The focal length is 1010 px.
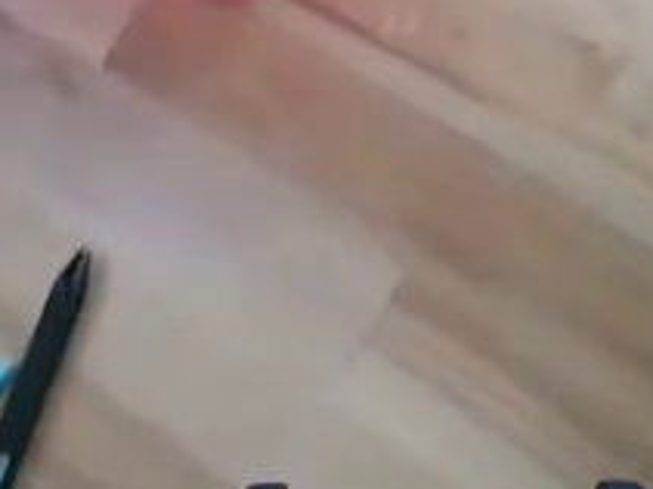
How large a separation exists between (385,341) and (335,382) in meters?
0.017

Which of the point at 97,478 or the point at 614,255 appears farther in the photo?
the point at 97,478

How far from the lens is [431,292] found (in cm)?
26.6

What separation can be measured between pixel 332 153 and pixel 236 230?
35 mm

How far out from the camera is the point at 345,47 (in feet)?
0.964

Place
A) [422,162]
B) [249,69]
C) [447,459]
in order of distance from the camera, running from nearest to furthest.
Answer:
[447,459] < [422,162] < [249,69]

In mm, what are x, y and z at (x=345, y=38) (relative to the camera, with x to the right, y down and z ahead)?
(6, -58, 295)

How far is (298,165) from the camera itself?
0.288 metres

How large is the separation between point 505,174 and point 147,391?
11.6 centimetres

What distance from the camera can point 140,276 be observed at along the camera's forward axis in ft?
0.964

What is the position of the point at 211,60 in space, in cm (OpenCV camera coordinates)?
(-3.3, -5.3, 30.6)

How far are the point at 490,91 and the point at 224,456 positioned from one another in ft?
0.402

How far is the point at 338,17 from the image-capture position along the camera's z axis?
0.975ft

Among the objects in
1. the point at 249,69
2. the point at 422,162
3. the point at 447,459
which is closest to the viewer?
the point at 447,459

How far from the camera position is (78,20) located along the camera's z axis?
325 millimetres

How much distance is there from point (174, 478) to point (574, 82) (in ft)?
0.497

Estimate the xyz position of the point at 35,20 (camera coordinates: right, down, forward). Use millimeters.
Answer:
(-91, -70, 330)

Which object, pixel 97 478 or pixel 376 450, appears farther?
pixel 97 478

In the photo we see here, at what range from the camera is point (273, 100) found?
0.296 meters

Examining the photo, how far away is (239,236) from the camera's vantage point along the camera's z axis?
28.8 cm

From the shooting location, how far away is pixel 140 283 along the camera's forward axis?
29.3 cm

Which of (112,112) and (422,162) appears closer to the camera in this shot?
(422,162)
